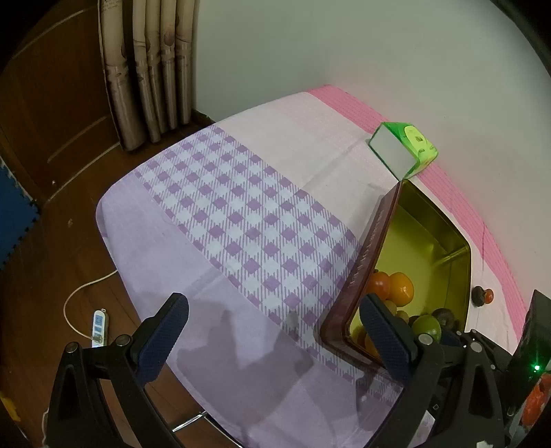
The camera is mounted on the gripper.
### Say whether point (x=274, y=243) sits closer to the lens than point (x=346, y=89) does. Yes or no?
yes

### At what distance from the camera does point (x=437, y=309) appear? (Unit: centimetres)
approximately 21.1 cm

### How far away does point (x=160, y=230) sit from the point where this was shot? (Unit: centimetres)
approximately 19.8 cm

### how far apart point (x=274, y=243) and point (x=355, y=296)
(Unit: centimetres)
approximately 9.8 cm

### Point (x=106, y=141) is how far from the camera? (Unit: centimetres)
approximately 78.7 cm

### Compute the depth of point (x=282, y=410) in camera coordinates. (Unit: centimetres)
approximately 14.8 cm

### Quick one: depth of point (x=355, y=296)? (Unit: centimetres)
approximately 16.7 cm

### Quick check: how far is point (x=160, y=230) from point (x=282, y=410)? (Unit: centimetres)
approximately 21.5 cm

